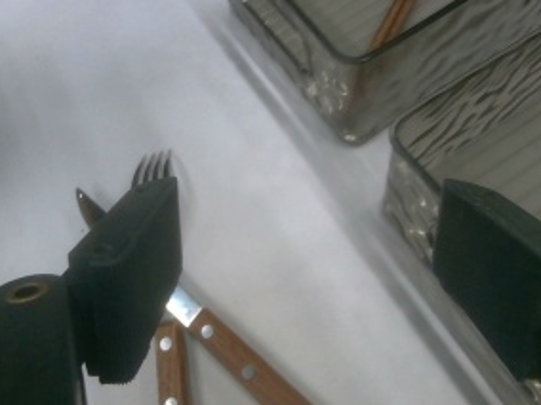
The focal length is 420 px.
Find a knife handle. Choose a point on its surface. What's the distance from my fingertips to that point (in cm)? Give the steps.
Where the fingertips would meet: at (302, 201), depth ≈ 11.2 cm
Knife handle: at (244, 362), depth ≈ 19.0 cm
Ahead = object depth - fingertip depth = 19.0 - 11.2 = 7.8 cm
Right of the fingertips ≈ -2.0 cm
Down from the fingertips ≈ 7.9 cm
Straight-line distance = √(ahead² + right² + down²) = √(7.8² + (-2.0)² + 7.9²) = 11.3 cm
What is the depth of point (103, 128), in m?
0.273
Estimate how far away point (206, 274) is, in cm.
22.1
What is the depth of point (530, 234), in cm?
7.3
